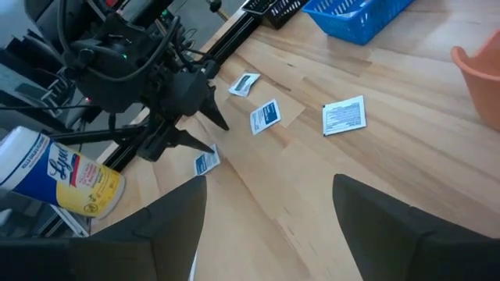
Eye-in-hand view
Operator: Operator question: how far should I jog the arm left/right and up/down to center on the orange bin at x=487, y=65? Report lengths in mm. Roughly is fine.
Robot: 184 right, 43 up
Operator: how far ahead of the gripper tips is the orange bin along its axis
Report lengths in mm. Roughly is fine. Number only.
Robot: 118
